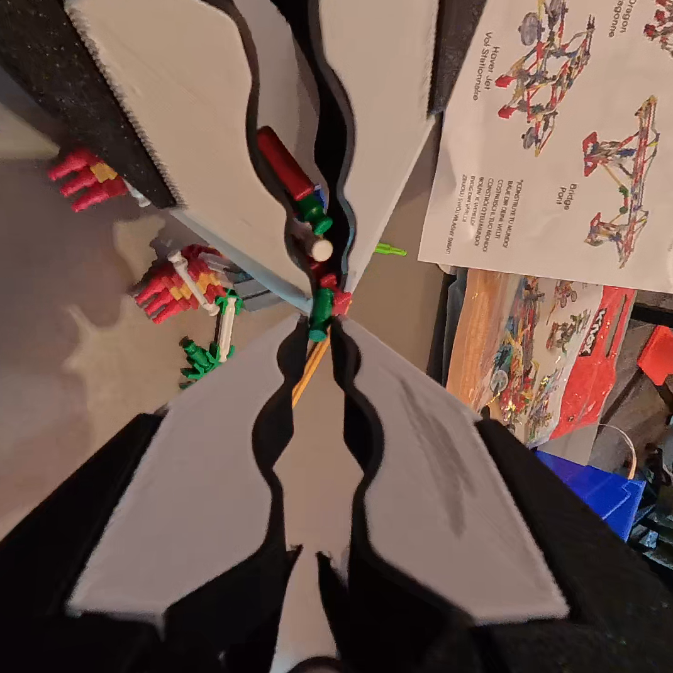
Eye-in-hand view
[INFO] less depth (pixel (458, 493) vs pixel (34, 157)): pixel (458, 493)
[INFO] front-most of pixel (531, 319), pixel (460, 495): pixel (460, 495)
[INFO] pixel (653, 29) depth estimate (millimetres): 188
